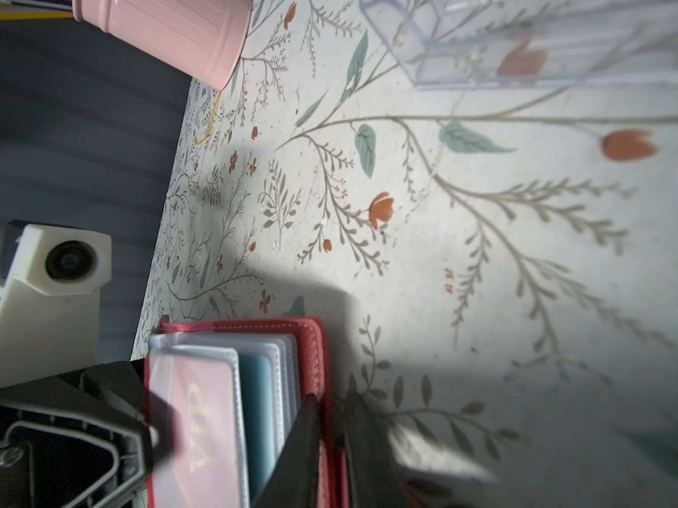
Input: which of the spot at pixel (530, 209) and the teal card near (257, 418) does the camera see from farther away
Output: The teal card near (257, 418)
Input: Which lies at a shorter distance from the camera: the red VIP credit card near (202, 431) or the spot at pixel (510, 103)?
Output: The spot at pixel (510, 103)
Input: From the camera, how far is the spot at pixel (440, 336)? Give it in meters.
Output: 0.079 meters
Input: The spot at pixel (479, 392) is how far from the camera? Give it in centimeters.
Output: 6.9 centimeters
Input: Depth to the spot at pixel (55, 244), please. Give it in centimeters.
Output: 13.5 centimeters
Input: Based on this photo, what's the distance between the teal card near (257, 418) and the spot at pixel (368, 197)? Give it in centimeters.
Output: 8.1 centimeters
